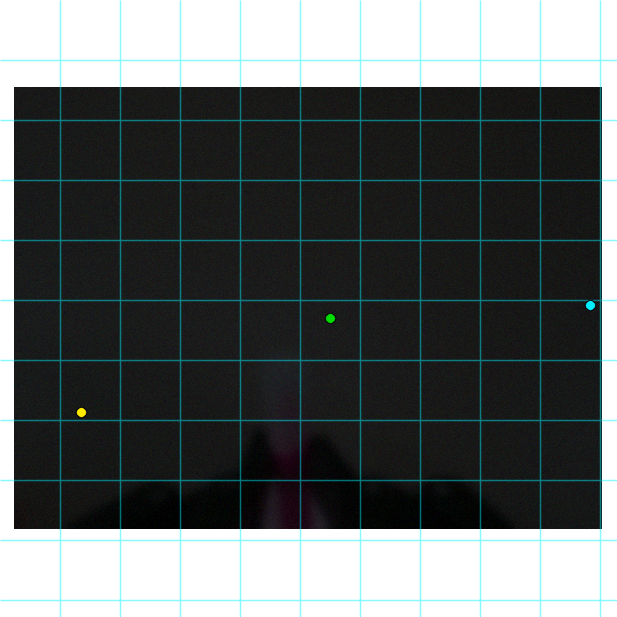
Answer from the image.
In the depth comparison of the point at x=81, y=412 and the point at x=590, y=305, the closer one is the point at x=590, y=305.
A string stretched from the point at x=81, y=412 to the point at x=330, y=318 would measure 9.0 inches.
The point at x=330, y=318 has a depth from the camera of 12.3 inches.
